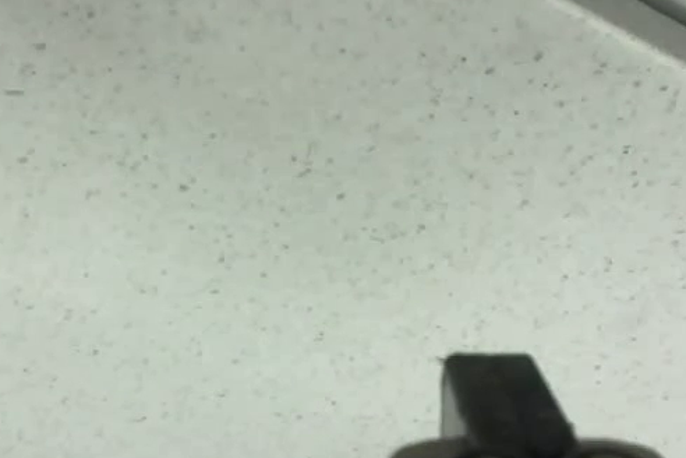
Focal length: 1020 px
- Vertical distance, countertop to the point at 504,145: 0.0 inches
